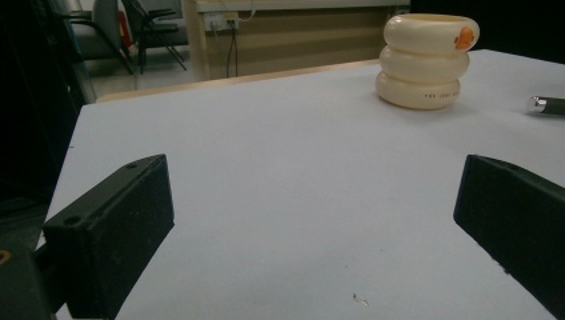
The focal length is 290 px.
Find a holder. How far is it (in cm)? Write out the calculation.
Position in the image: (423, 66)
Edge pixels: (381, 53), (466, 67)
Size in the image = √((466 − 381)² + (67 − 53)²) = 86 px
Physical size ≈ 9.6 cm
Distance from the camera = focal length × physical size ÷ size in the image = 290 × 9.6 ÷ 86 = 32.4 cm
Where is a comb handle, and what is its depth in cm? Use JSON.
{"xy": [543, 104], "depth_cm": 32.6}
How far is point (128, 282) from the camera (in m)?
0.068
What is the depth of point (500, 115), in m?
0.338
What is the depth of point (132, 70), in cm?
311.2
